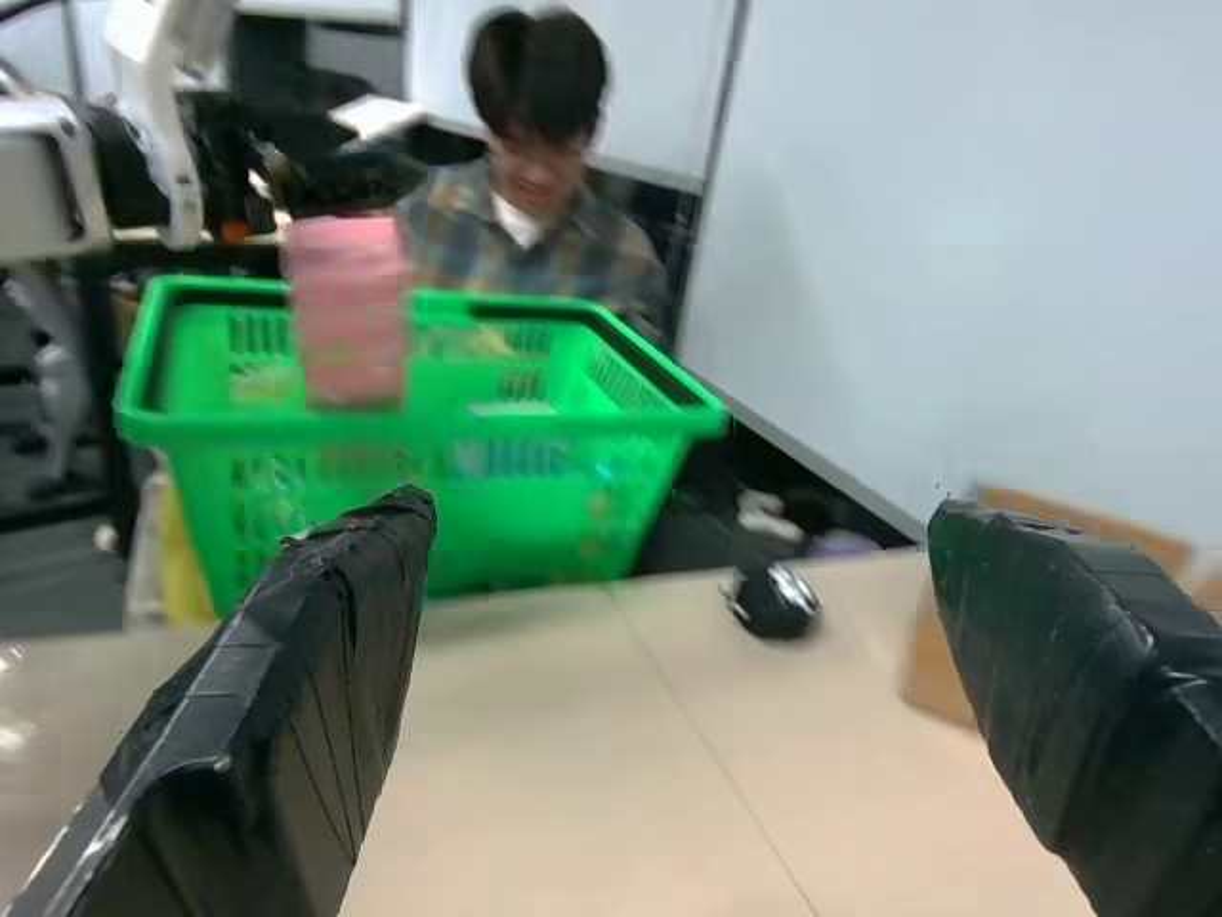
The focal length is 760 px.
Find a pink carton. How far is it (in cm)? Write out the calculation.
Pixel: (340, 348)
Endpoints: (295, 314), (403, 310)
Span in the image = sqrt((403 - 295)^2 + (314 - 310)^2) = 108 px
Real span ≈ 6.4 cm
Distance from the camera = focal length * real span / span in the image = 760 * 6.4 / 108 = 45.0 cm
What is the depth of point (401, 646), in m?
0.09
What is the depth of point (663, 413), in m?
0.57
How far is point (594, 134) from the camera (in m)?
1.05
